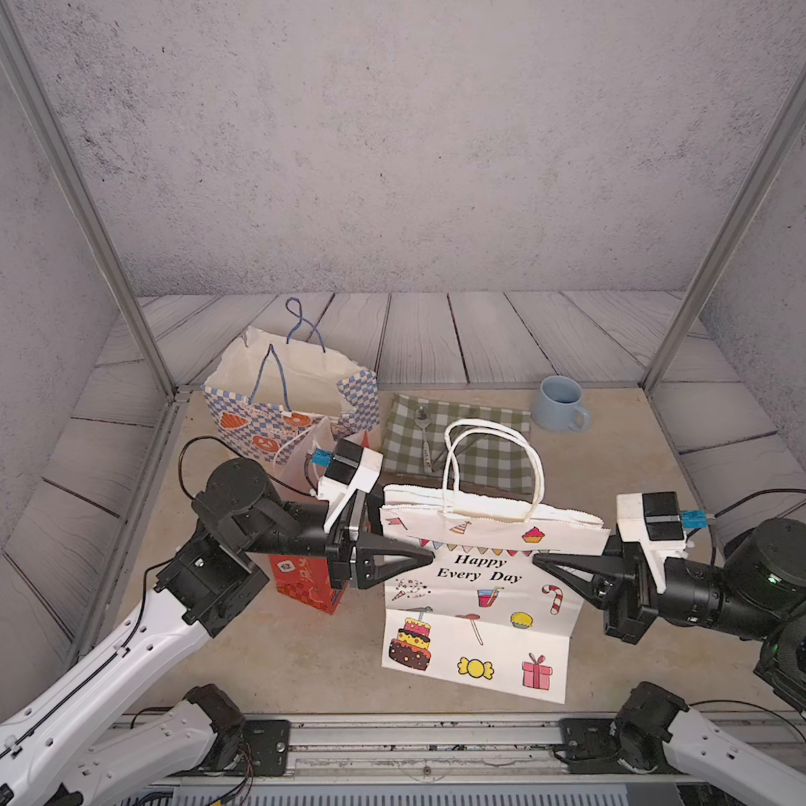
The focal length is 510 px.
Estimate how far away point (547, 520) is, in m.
0.456
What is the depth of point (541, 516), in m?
0.457
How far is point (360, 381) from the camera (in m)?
0.900
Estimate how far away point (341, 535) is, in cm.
49.5
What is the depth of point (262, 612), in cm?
88.4
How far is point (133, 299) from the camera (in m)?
1.069
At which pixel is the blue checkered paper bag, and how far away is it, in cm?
(261, 388), 85.1 cm
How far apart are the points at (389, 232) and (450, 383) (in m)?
0.426
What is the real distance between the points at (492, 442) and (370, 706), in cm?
57.8
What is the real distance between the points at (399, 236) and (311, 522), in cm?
67.4
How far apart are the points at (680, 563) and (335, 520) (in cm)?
32.0
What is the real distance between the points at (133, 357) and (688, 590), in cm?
111.0
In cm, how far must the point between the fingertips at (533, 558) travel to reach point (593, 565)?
5.7
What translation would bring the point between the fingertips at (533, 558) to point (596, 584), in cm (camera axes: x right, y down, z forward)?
5.4, 2.0, -2.0
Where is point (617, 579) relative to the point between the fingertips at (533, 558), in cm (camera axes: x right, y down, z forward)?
6.0, 0.6, -4.8
